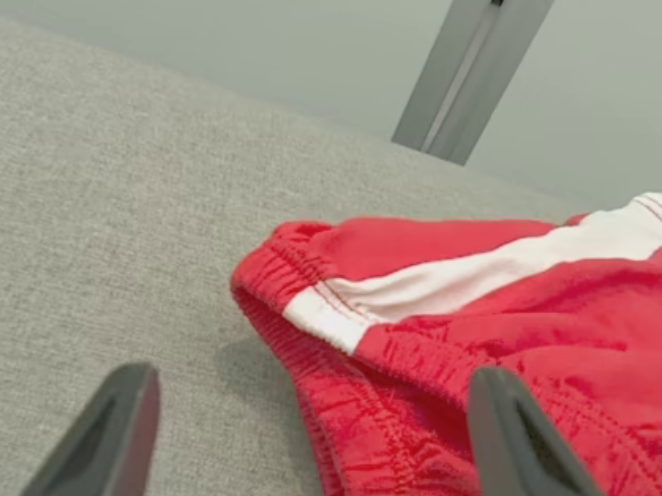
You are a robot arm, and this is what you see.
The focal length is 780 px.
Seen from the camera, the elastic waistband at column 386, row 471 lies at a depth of 7.1 in.
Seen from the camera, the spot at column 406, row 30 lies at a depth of 28.1 in.
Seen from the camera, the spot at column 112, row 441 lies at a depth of 3.4 in.
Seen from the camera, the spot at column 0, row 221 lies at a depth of 9.7 in.
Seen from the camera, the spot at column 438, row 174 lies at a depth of 16.2 in.
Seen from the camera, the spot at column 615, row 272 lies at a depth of 11.7 in.
